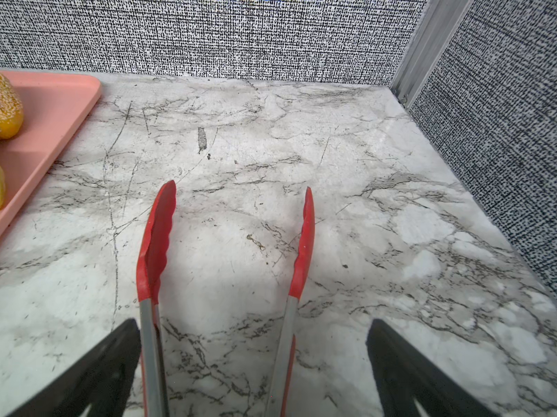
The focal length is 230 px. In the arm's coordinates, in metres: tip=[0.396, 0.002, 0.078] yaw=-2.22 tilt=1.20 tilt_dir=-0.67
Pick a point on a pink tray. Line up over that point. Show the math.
Pink tray: at (59, 97)
Going straight down, the gripper lands at: (245, 365)
Gap right in the picture ~ -0.245 m
Gap up in the picture ~ 0.268 m
Picture right, in the arm's axes = (cos(yaw), sin(yaw)) = (cos(-2.22), sin(-2.22)) = (-0.605, -0.797)
Picture up, in the arm's axes = (-sin(yaw), cos(yaw)) = (0.797, -0.605)
Move = gap right * picture right + gap up * picture up = -0.245 * (-0.605, -0.797) + 0.268 * (0.797, -0.605) = (0.362, 0.033) m
Target = tip + move = (0.396, 0.002) + (0.362, 0.033) = (0.758, 0.035) m
Length of the move = sqrt(0.362**2 + 0.033**2) = 0.364 m
Lined up already (within 0.02 m)? 0.364 >= 0.02, so no
